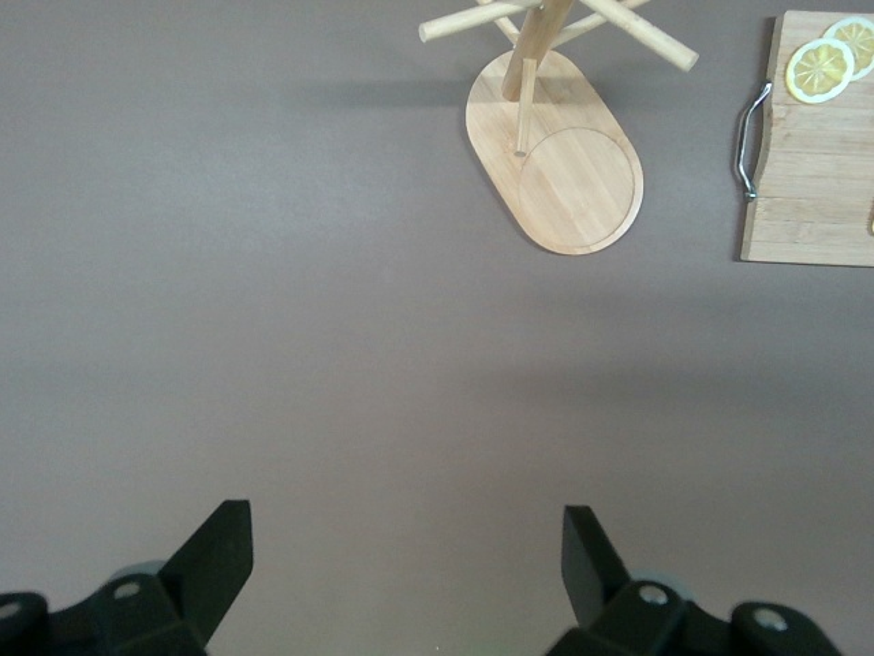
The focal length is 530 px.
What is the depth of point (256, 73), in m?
0.537
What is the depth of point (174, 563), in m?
0.117
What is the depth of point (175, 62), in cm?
53.6
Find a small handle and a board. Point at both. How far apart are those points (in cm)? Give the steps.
Small handle: pixel (751, 192), depth ≈ 54.0 cm
Board: pixel (571, 192), depth ≈ 54.7 cm
Difference across the image ≈ 18.5 cm
Depth difference = 54.7 - 54.0 = 0.7 cm
Distance = sqrt(difference across the image^2 + depth difference^2) = sqrt(18.5^2 + 0.7^2) = 18.5 cm
